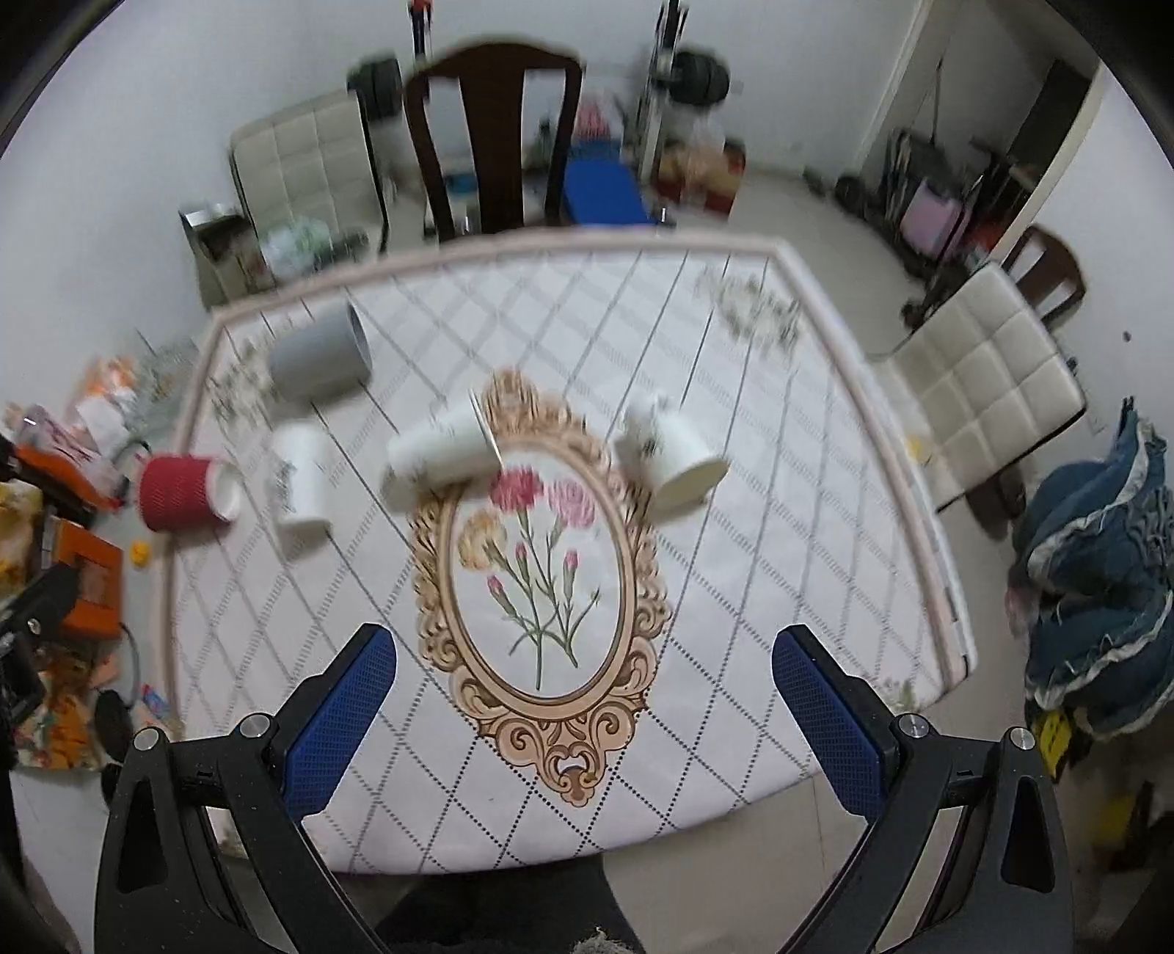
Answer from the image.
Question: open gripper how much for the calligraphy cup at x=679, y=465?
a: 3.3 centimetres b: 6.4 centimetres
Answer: b: 6.4 centimetres

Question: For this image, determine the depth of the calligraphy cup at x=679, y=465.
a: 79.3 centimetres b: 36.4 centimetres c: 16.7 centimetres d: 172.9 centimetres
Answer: b: 36.4 centimetres

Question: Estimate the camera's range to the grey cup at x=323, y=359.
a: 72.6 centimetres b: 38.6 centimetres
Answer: b: 38.6 centimetres

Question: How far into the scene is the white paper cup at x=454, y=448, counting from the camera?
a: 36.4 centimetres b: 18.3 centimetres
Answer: a: 36.4 centimetres

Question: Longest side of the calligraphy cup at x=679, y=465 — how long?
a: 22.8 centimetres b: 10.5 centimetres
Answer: b: 10.5 centimetres

